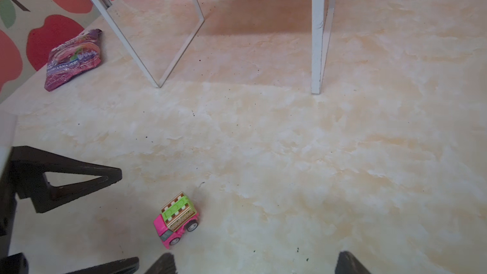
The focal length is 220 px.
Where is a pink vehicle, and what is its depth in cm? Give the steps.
Position in the image: (178, 219)
Opposite edges: (158, 234), (193, 206)
Size in the image = sqrt((193 - 158)**2 + (234 - 206)**2) = 45 px
Actual size ~ 4.5 cm
Distance = focal length * actual size / size in the image = 220 * 4.5 / 45 = 22.0 cm
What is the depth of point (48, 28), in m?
0.611
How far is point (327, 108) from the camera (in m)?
0.294
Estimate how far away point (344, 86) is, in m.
0.308
